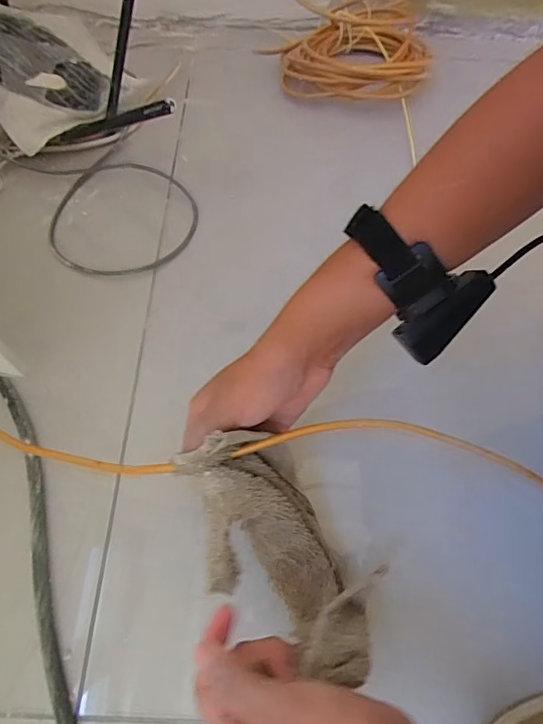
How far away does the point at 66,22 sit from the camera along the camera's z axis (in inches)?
26.02

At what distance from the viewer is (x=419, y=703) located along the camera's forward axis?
0.348 metres

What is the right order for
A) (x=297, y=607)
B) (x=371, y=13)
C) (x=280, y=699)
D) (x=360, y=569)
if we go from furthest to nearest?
(x=371, y=13), (x=360, y=569), (x=297, y=607), (x=280, y=699)

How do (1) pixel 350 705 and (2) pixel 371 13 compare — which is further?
(2) pixel 371 13

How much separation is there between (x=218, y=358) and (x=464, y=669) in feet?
1.070

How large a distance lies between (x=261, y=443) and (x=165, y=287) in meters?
0.251

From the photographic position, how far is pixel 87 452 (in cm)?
43.9

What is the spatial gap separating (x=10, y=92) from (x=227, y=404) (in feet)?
1.585

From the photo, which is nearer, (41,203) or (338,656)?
(338,656)

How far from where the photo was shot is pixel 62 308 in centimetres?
49.0

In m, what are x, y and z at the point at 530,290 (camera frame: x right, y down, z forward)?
(0.265, -0.073, 0.483)

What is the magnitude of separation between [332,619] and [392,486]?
15.3 centimetres

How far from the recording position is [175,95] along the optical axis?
645mm

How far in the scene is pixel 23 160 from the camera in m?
0.558

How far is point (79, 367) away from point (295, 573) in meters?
0.290

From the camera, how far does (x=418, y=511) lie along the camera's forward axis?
0.408m

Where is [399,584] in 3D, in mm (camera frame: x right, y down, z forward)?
(104, 182, 384)

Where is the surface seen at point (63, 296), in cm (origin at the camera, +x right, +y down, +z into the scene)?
(-21.8, -6.8, 49.4)

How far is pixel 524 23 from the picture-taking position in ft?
2.303

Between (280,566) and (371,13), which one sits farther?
(371,13)

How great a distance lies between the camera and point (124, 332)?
487mm

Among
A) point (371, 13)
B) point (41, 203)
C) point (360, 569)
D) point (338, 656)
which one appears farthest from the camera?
point (371, 13)

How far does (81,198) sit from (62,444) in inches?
11.65
